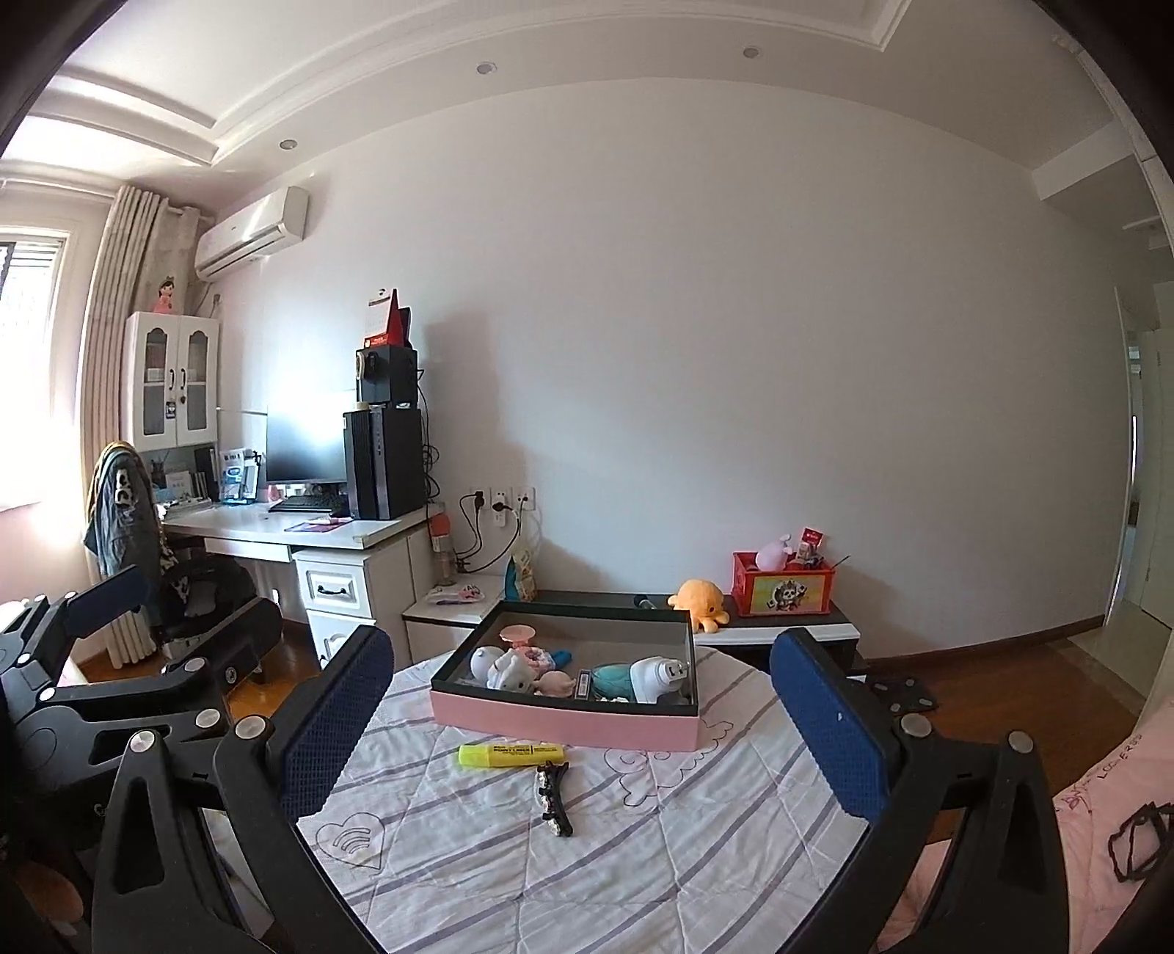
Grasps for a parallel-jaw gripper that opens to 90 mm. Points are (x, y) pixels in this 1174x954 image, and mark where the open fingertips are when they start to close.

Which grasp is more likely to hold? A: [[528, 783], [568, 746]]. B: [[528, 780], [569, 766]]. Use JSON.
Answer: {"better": "B", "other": "blocked"}

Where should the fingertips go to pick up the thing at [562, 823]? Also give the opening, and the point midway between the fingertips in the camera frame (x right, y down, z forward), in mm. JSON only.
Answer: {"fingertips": [[525, 779], [570, 765]], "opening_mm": 46, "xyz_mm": [-29, 255, 373]}

